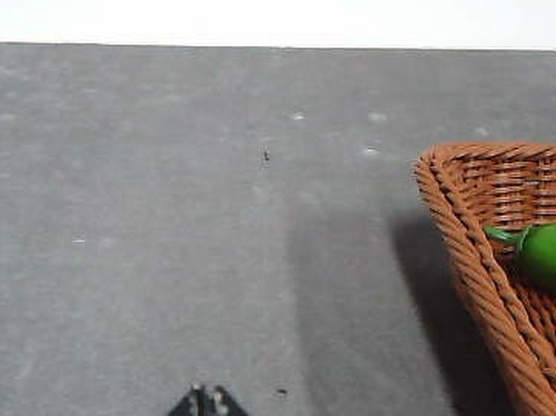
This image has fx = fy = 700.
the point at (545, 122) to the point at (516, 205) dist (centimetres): 23.6
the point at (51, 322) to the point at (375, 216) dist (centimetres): 21.0
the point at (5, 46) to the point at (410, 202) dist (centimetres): 48.3
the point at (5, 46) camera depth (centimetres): 72.5
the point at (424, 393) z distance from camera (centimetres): 30.1
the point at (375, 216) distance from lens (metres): 0.441
